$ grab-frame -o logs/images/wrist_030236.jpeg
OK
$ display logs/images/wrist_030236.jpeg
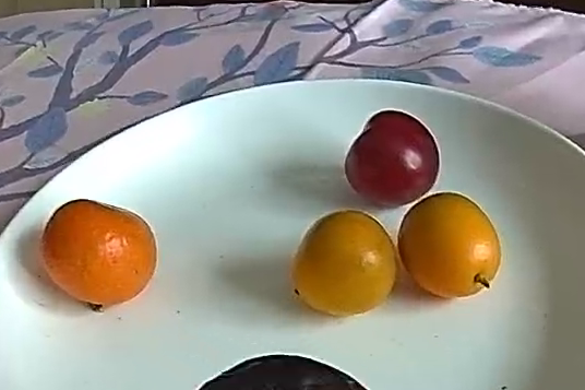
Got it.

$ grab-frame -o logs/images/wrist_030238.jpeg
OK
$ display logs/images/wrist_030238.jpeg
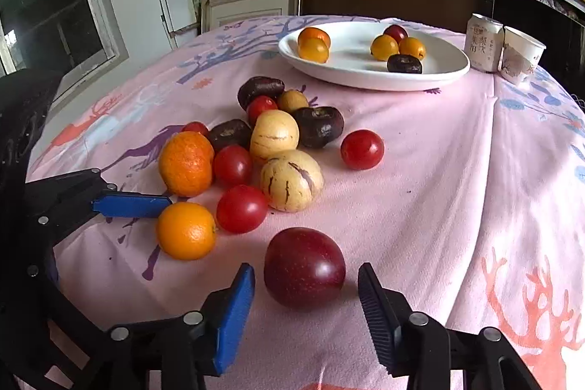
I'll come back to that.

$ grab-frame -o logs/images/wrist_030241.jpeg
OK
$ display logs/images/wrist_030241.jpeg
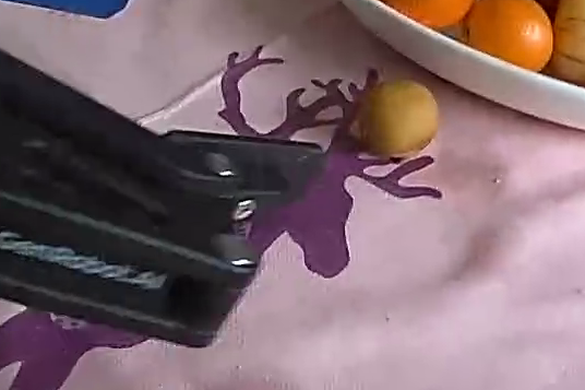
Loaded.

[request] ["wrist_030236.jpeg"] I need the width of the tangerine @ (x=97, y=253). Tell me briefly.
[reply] Something like 4.7 cm.
